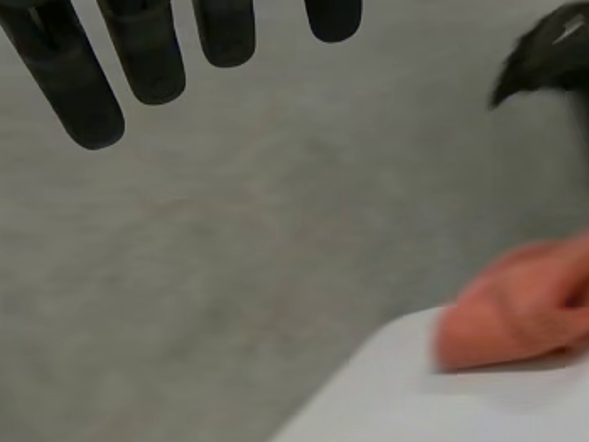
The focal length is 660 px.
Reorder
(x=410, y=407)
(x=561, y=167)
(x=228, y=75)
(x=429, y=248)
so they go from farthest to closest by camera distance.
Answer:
(x=561, y=167), (x=429, y=248), (x=228, y=75), (x=410, y=407)

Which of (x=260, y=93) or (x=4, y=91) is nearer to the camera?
(x=4, y=91)

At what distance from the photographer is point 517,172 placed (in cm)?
136.0

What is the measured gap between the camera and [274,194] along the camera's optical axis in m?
0.908

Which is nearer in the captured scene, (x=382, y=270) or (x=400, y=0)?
(x=382, y=270)

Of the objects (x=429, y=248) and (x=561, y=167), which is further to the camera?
(x=561, y=167)

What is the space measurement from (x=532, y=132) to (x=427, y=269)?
21.92 inches

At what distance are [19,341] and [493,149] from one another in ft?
3.226

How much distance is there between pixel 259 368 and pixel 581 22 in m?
0.519

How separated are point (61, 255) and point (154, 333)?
0.127 m

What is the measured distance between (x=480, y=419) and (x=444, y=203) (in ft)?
2.129

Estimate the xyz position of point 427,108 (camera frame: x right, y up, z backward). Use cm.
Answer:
(24.2, 20.2, -120.6)

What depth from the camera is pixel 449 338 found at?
0.660 meters

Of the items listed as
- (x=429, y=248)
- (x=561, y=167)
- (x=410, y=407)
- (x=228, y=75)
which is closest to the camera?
(x=410, y=407)

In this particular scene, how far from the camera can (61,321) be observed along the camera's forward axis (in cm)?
67.7

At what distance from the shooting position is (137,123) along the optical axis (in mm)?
805

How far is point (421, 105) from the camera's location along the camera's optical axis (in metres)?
1.193

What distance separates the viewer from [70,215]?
71.8 centimetres

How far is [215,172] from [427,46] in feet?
1.970

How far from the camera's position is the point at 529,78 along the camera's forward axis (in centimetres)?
56.9

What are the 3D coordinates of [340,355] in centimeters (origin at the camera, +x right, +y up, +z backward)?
(6.3, -18.5, -90.1)

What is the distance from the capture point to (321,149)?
3.259 feet

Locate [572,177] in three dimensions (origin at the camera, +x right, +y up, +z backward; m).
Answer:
(0.656, 0.103, -1.526)
